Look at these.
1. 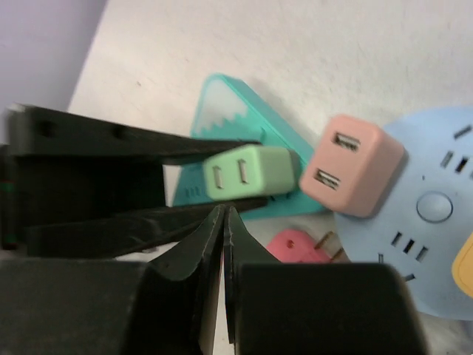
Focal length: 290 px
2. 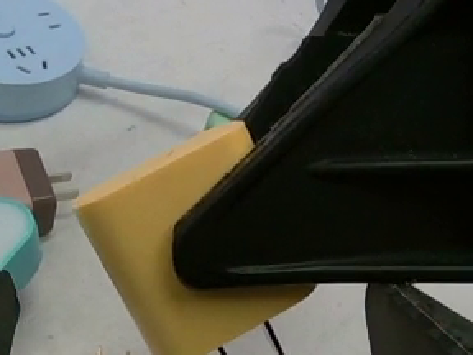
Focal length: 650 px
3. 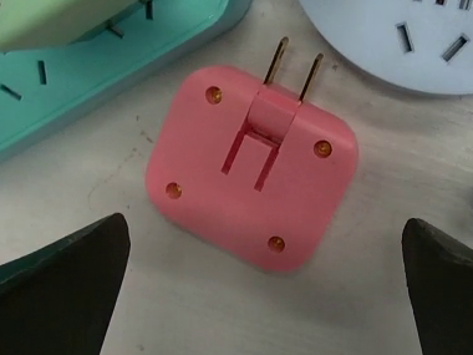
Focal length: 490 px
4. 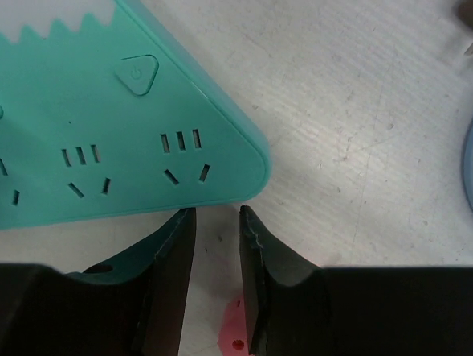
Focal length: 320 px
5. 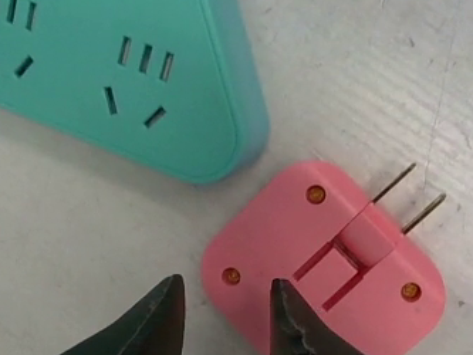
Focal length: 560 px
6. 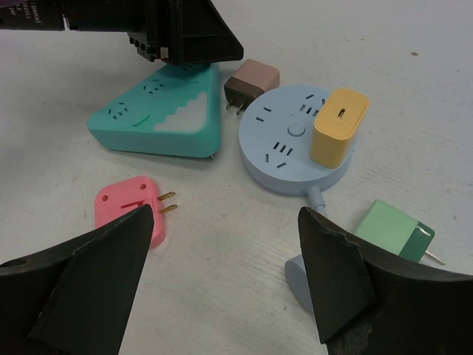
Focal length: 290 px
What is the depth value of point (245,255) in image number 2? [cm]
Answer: 13.2
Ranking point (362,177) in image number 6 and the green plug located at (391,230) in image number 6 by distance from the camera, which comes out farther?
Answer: point (362,177) in image number 6
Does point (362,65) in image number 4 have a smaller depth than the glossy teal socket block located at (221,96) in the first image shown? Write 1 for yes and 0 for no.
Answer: 1
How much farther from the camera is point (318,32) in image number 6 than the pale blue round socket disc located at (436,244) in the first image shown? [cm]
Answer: 20.0
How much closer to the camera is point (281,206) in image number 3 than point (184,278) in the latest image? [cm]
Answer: 7.2
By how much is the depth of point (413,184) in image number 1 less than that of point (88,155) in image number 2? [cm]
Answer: 23.1
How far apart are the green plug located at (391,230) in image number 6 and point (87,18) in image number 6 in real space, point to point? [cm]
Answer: 27.3
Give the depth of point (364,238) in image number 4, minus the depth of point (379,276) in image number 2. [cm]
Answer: 2.4
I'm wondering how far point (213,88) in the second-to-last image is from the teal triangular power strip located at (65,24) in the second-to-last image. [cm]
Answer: 4.6
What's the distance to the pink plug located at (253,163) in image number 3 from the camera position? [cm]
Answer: 16.1
